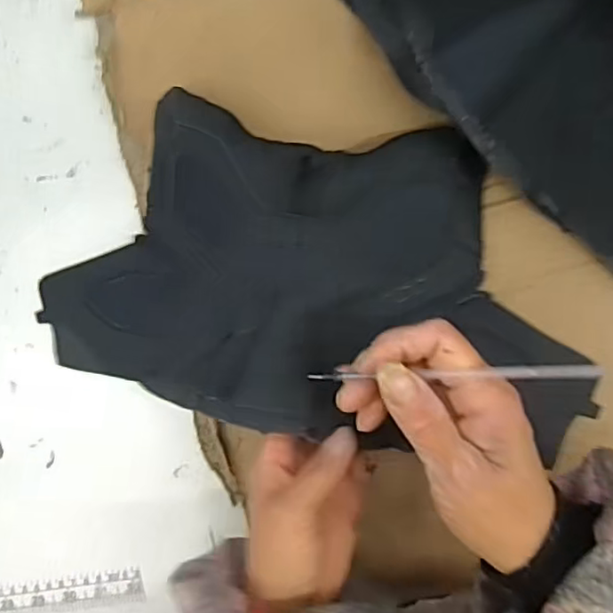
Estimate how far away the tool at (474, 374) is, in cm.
26.4
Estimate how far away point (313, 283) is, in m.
0.329
